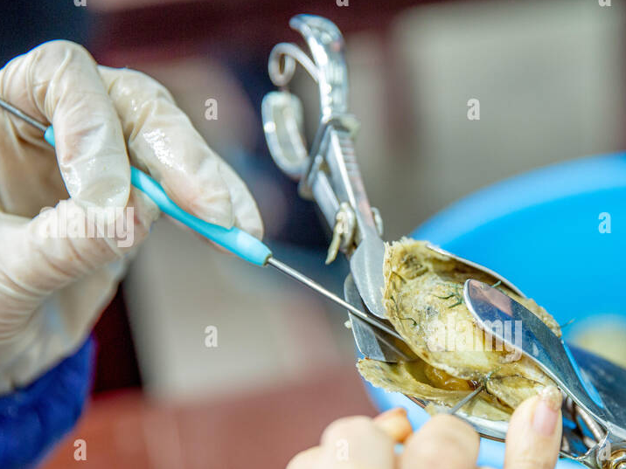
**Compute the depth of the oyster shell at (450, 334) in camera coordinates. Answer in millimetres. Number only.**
355

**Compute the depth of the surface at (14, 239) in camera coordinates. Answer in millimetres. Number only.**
402

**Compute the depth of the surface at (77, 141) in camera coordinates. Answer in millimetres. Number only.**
363

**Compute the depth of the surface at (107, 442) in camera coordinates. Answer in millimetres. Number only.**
645

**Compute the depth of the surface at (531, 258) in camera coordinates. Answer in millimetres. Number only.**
706

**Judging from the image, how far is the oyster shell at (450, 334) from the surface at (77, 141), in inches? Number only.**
4.8

